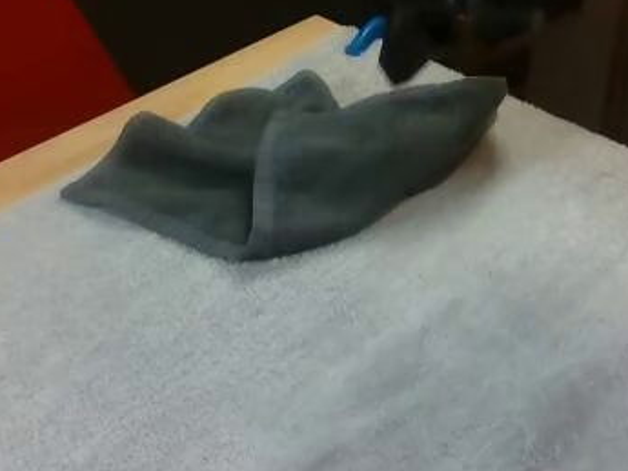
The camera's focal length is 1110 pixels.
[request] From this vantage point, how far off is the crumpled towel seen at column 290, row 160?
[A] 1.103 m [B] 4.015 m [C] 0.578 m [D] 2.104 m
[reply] C
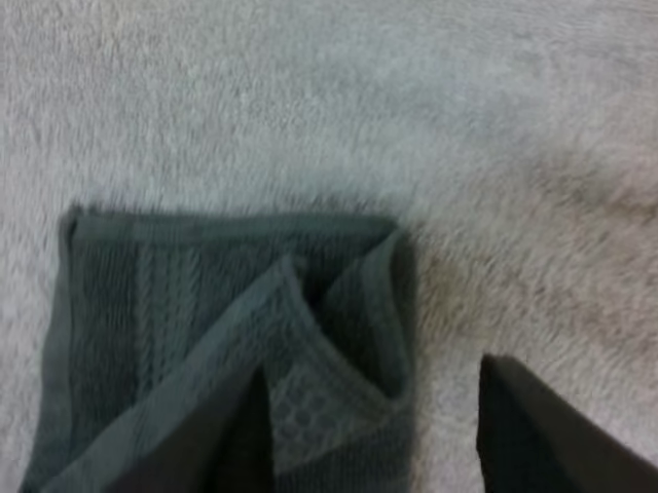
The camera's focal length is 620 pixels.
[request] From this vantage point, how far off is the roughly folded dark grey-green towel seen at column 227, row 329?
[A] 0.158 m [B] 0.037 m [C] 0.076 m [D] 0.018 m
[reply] A
